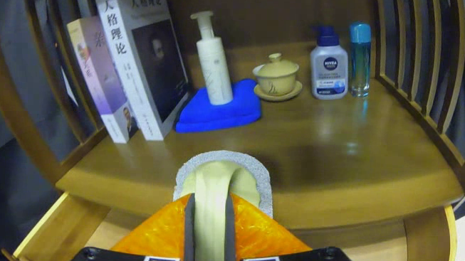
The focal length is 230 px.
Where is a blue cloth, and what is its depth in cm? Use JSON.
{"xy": [205, 117], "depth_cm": 36.7}
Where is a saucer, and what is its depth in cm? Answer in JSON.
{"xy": [290, 94], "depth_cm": 38.7}
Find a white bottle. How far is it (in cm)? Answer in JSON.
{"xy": [328, 55], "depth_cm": 33.0}
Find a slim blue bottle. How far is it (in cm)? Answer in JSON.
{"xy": [360, 30], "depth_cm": 29.7}
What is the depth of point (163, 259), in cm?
6.5
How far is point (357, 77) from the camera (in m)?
0.345
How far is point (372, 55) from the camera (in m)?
0.385
